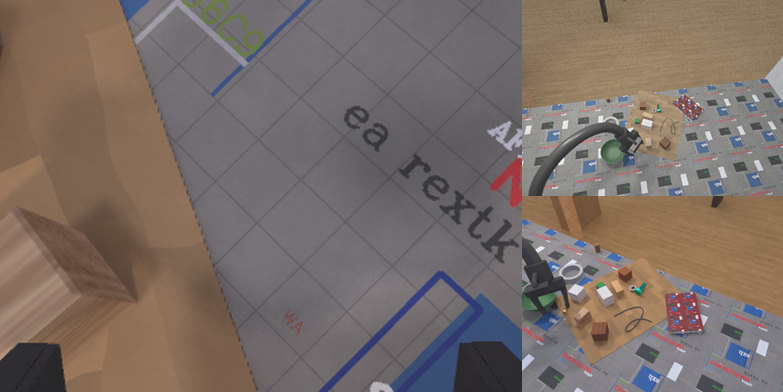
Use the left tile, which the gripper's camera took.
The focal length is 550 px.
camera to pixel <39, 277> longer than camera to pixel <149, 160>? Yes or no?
No.
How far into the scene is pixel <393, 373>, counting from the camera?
~0.162 m.
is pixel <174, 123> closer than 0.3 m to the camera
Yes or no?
Yes.
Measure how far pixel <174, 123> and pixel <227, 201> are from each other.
~0.033 m.
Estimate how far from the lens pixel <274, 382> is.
~0.166 m.
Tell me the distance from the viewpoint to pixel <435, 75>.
~0.183 m.
